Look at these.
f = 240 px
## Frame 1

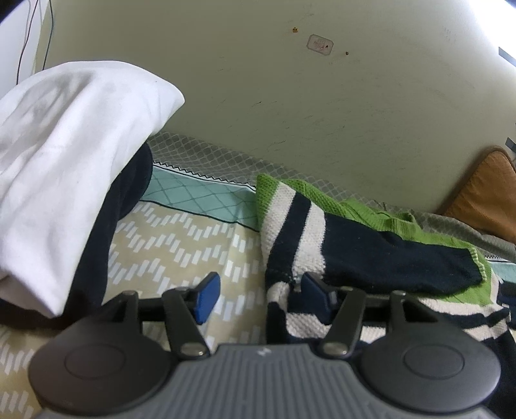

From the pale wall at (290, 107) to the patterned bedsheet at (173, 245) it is 26 cm.
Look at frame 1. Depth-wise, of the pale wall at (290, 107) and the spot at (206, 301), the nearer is the spot at (206, 301).
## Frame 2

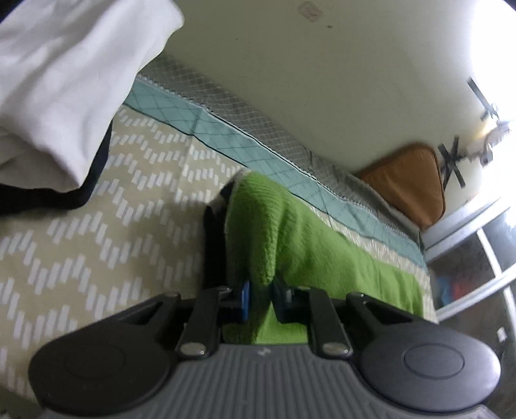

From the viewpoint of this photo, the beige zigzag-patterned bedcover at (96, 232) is 13 cm away.
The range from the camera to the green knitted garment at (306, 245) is 17 cm.
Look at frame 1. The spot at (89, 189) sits 9 cm from the camera.
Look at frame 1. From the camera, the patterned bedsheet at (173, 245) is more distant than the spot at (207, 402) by 15 cm.
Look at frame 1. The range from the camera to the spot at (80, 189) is 9 cm.
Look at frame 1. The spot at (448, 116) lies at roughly 28 cm from the camera.
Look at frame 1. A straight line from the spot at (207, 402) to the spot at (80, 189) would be 10 cm long.
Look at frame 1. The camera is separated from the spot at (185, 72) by 30 cm.
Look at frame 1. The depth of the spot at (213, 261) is 19 cm.
